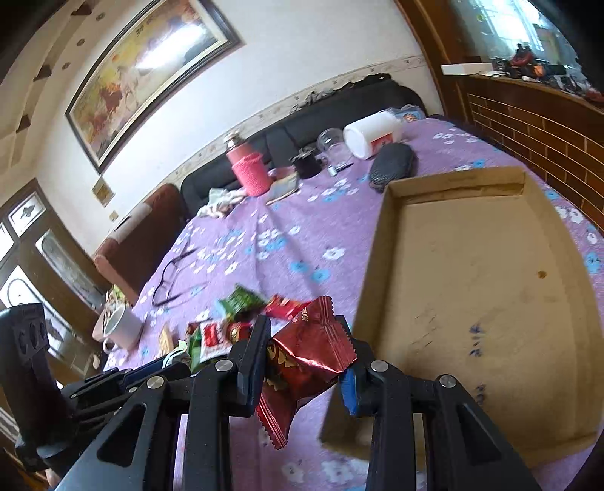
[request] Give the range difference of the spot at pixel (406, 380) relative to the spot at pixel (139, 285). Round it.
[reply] My estimate is -120 cm.
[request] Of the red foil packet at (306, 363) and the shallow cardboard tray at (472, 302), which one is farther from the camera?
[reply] The shallow cardboard tray, by depth.
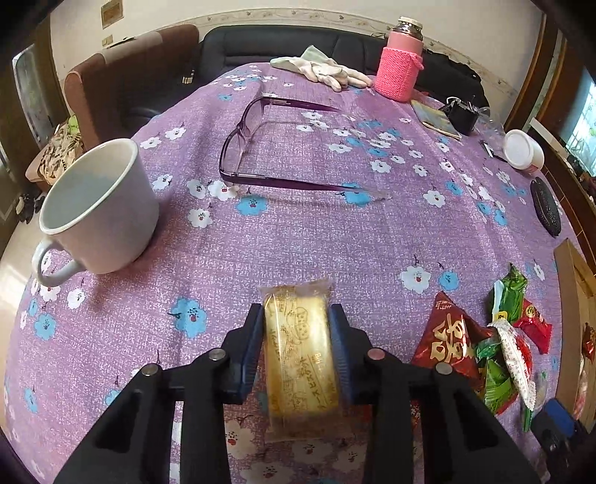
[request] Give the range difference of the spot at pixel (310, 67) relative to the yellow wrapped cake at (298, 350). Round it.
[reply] My estimate is 23 cm.
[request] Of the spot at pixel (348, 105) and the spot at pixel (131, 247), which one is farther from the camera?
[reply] The spot at pixel (348, 105), by depth.
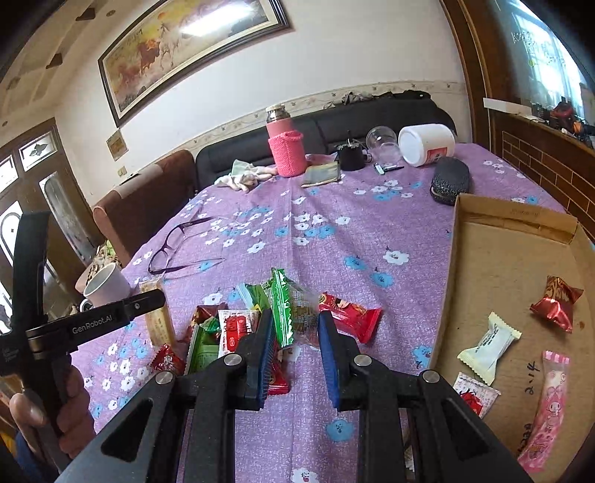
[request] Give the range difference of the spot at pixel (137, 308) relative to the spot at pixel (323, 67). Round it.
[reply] My estimate is -101 cm.
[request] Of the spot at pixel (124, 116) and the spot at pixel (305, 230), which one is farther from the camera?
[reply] The spot at pixel (124, 116), by depth.
